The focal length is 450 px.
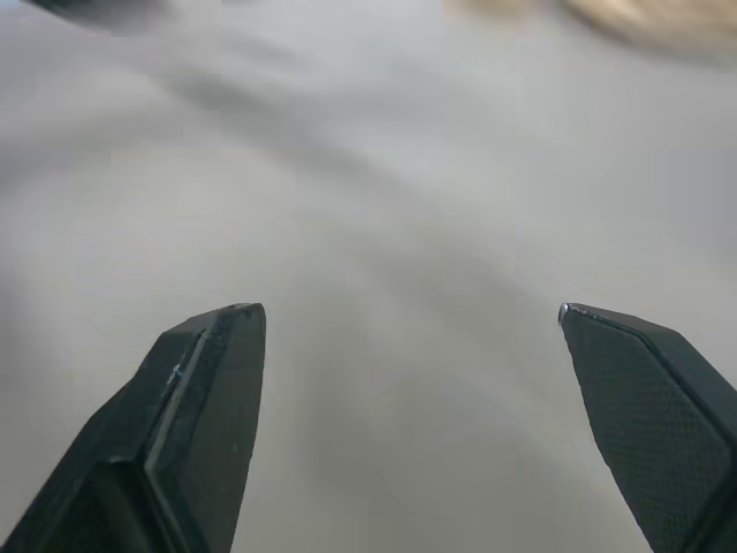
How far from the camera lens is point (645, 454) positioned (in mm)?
71

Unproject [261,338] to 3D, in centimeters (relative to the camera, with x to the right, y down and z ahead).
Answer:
(-2.3, 1.3, 9.5)

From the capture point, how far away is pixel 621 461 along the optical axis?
77 mm

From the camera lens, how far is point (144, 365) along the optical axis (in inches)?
2.65

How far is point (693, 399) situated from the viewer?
0.206 ft

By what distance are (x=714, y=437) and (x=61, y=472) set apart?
0.274 feet

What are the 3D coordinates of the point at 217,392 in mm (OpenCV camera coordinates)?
(-23, 17, 68)

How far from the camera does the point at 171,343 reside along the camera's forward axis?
0.234 ft

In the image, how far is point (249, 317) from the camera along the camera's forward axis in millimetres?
89

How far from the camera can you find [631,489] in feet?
0.243

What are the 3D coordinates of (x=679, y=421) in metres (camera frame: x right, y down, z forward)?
(0.045, 0.021, 0.064)

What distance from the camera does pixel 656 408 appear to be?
0.069 meters

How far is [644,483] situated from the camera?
2.80 inches

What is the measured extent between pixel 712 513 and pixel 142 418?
74 millimetres
